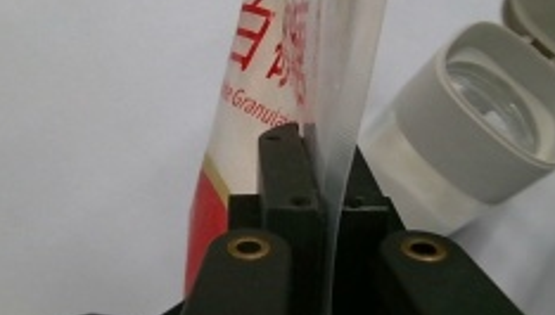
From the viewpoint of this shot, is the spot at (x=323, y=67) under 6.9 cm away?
nope
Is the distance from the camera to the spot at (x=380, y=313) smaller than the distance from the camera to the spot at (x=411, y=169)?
yep
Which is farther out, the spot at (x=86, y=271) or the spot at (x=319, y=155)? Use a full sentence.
Comparing the spot at (x=86, y=271) with the spot at (x=319, y=155), the object at greater depth is the spot at (x=86, y=271).
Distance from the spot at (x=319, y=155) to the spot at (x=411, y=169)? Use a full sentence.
Going straight from the spot at (x=411, y=169) to the spot at (x=319, y=155) covers 16.5 cm.
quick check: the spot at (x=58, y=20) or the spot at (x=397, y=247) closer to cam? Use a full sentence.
Of the spot at (x=58, y=20) and the spot at (x=397, y=247), the lower depth value goes to the spot at (x=397, y=247).
